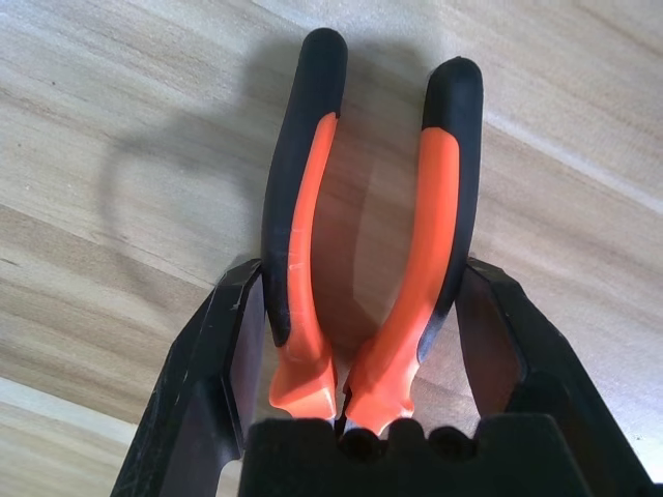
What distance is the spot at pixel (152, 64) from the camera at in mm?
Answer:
The camera is separated from the spot at pixel (152, 64) by 109mm.
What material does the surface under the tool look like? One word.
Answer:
Wood
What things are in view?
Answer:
Pliers, gripper fingers, wooden surface
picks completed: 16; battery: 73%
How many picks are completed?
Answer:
16 picks are completed.
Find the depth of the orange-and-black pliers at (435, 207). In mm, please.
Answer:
Measured from the camera, the orange-and-black pliers at (435, 207) is 105mm away.
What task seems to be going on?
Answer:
Grasping a hand tool
